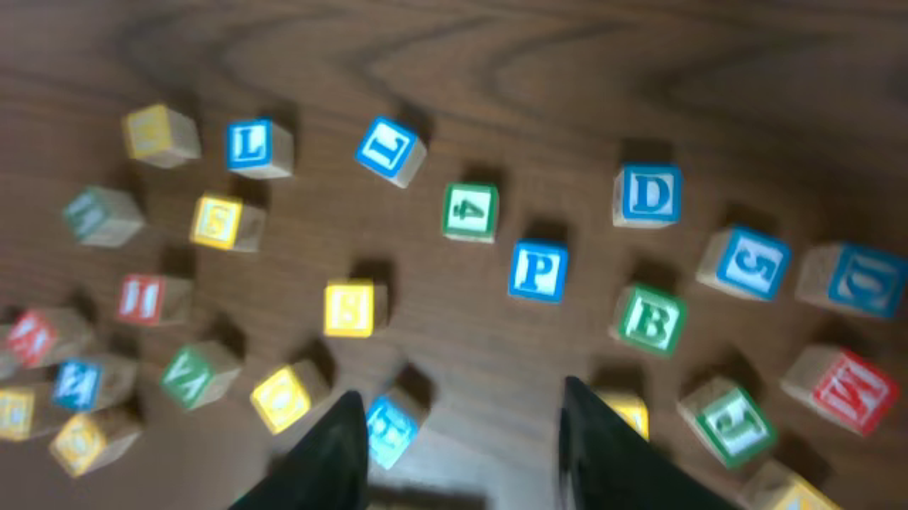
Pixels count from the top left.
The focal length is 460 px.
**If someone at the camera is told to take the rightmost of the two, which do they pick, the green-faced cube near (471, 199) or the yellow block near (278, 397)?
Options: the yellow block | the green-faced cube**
the green-faced cube

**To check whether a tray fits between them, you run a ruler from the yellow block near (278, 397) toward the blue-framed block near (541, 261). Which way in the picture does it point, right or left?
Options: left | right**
right

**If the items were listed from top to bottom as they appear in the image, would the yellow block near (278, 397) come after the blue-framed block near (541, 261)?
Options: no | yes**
yes

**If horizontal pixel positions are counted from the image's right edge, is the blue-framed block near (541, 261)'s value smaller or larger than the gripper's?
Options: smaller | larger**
smaller

